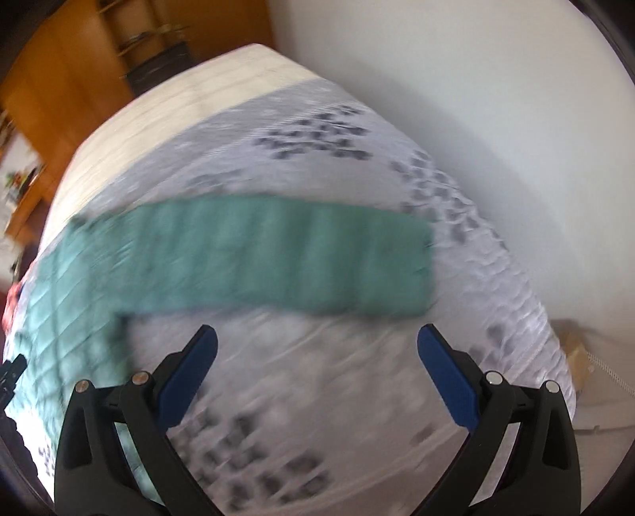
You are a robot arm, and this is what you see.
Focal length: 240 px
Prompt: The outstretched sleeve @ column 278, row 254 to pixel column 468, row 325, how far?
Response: 21.2 cm

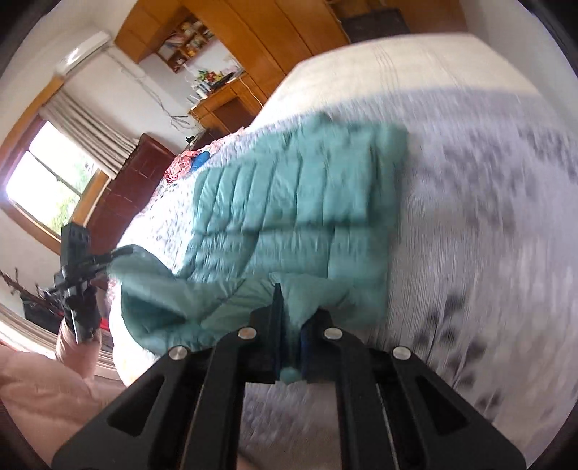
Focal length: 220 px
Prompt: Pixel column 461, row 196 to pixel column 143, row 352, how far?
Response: 70.7 cm

